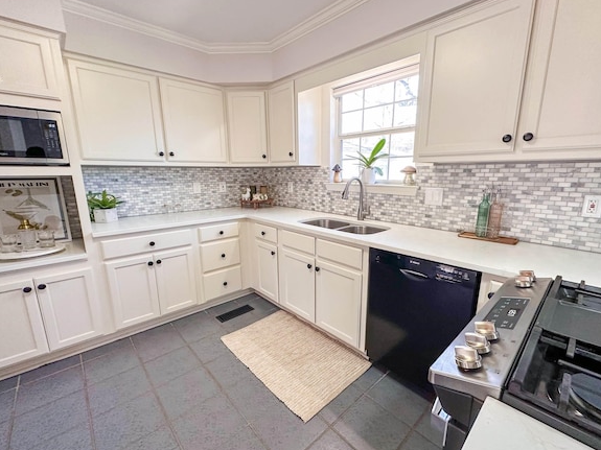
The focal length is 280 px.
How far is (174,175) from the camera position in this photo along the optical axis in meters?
2.91

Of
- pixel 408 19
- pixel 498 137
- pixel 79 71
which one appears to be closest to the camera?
pixel 498 137

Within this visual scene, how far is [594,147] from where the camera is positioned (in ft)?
3.69

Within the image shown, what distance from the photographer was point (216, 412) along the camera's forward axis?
1.56 meters

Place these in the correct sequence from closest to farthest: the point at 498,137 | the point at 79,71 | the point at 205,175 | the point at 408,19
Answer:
the point at 498,137
the point at 408,19
the point at 79,71
the point at 205,175

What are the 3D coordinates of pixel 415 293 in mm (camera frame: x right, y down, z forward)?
(637, 382, 1497)

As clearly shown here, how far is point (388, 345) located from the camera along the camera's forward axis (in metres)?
1.68

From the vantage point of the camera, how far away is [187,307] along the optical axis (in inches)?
101

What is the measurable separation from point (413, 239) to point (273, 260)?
1.29 m

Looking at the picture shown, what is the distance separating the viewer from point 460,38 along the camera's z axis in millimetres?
1474

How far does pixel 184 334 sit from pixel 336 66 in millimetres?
2470

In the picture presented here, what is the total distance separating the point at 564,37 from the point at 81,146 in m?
3.02

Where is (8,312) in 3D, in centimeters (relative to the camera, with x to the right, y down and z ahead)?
(-179, 54, 179)

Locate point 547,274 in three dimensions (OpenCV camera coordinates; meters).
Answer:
(1.03, 0.21, 1.11)

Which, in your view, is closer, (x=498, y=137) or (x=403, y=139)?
(x=498, y=137)

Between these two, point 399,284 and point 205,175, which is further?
point 205,175

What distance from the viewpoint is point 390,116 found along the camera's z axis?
229 cm

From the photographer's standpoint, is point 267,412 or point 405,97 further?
point 405,97

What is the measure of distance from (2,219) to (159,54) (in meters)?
1.72

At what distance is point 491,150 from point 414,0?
99 centimetres

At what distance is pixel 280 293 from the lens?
253cm

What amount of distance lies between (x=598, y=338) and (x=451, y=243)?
962 mm

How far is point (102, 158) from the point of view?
231 centimetres
